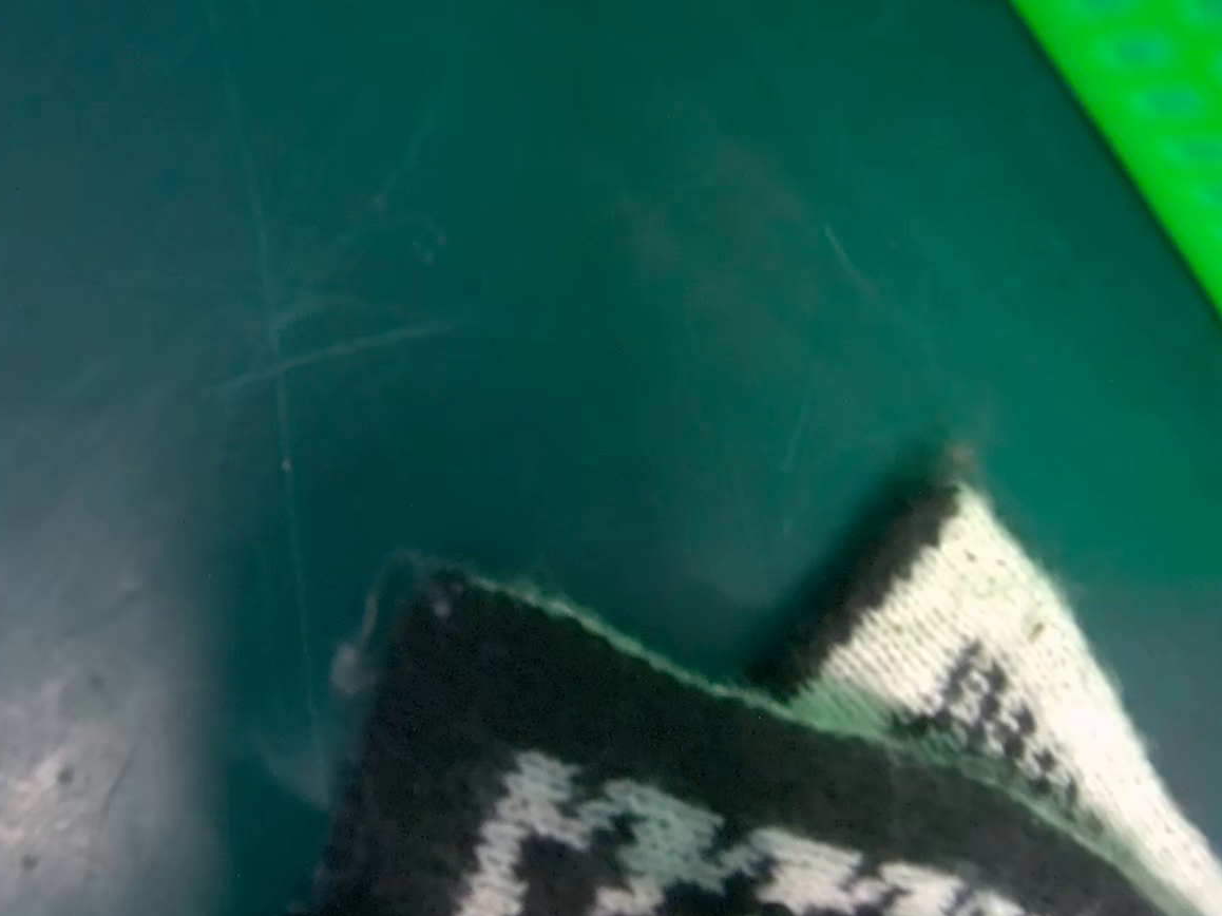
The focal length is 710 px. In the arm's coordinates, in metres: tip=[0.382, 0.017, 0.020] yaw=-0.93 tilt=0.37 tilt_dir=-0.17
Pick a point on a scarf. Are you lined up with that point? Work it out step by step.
Scarf: pixel (629, 873)
Spot straight below the gripper: (539, 894)
Error right in the picture ≈ 0.010 m
Error up in the picture ≈ 0.006 m
Picture right, in the arm's axes = (cos(yaw), sin(yaw)) = (cos(-0.93), sin(-0.93)) = (0.598, -0.802)
Picture up, in the arm's axes = (-sin(yaw), cos(yaw)) = (0.802, 0.598)
Move = error right × picture right + error up × picture up = 0.010 × (0.598, -0.802) + 0.006 × (0.802, 0.598) = (0.011, -0.004) m
Goal = tip + move = (0.382, 0.017) + (0.011, -0.004) = (0.393, 0.013) m
Length of the move = √(0.011² + (-0.004)²) = 0.012 m
Lined up (within 0.02 m)? 0.012 < 0.02, so yes
